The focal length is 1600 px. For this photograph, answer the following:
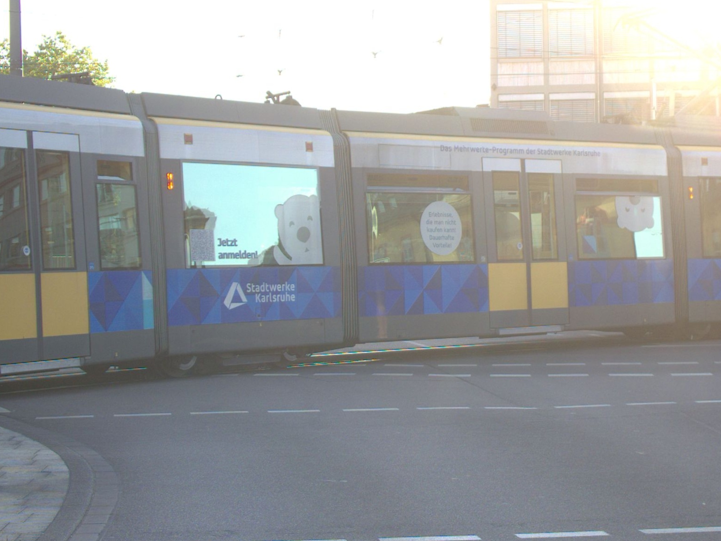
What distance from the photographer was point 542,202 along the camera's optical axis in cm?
2317

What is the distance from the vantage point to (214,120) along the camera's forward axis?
19.1 meters

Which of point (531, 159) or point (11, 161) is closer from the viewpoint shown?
point (11, 161)

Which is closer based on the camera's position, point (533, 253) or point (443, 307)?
point (443, 307)

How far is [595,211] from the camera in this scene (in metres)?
23.2

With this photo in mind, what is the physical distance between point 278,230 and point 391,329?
2.27 m

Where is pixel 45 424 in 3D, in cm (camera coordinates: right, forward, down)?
(-277, 1411, 134)

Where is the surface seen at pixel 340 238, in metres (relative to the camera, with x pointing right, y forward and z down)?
(-0.25, 20.32, -0.40)

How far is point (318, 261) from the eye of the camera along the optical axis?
1995 cm

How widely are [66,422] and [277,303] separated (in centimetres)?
542

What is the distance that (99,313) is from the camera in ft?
56.0

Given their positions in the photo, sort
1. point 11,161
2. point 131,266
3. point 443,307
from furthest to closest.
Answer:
1. point 443,307
2. point 11,161
3. point 131,266

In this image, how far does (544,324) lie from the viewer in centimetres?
2241

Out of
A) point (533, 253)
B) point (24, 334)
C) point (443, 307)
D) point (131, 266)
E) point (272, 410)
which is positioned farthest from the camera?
point (533, 253)

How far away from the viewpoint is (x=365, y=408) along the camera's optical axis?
15493mm

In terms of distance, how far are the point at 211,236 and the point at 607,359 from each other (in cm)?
575

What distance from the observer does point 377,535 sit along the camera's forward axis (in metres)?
8.61

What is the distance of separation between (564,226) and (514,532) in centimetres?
1425

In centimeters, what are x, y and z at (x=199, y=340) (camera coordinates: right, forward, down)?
(-185, 1841, 80)

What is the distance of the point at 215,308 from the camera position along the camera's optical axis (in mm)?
18624

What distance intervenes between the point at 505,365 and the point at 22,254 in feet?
22.6

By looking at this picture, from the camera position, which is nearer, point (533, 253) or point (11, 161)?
point (11, 161)

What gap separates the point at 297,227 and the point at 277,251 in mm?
426
